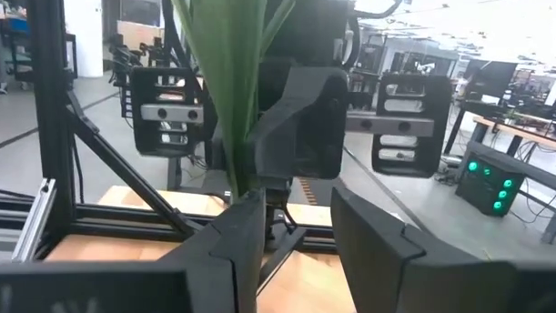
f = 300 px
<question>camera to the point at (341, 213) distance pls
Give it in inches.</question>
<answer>3.8 inches</answer>
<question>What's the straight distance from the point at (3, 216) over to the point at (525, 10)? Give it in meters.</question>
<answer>4.993 meters</answer>
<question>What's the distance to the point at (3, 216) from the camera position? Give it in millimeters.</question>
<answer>505 millimeters</answer>
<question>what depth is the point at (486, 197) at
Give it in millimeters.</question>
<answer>2998 millimeters</answer>
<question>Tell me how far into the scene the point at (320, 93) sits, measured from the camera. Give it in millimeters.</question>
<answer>147 millimeters</answer>
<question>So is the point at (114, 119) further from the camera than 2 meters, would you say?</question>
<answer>yes</answer>
